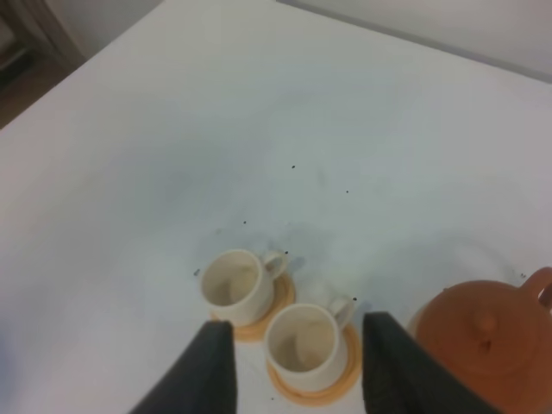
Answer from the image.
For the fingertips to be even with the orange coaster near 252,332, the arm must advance 27.4 cm.
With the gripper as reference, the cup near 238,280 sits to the left.
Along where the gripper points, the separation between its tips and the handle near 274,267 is 30.2 cm.
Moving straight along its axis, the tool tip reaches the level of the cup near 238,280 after 31.1 cm.
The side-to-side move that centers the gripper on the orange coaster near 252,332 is 1.6 cm to the left.
